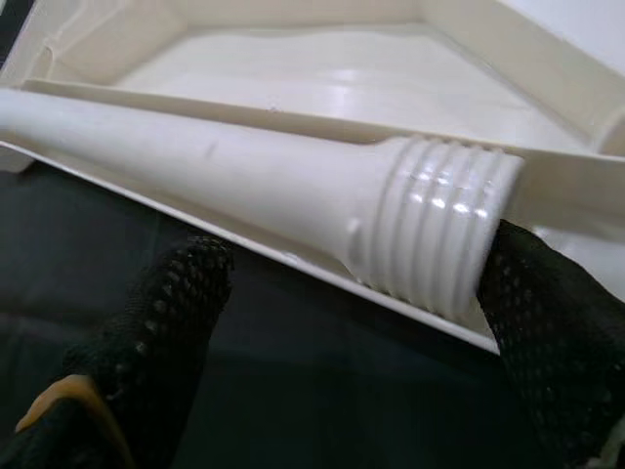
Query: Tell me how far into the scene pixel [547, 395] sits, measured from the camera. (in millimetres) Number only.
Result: 64
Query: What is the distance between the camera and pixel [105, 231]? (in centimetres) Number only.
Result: 24.8
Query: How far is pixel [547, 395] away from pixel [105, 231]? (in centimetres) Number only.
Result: 25.3
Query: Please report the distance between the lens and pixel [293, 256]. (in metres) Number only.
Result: 0.108
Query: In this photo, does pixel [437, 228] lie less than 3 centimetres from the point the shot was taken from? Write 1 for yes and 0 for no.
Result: 0
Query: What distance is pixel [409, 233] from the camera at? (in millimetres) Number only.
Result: 80
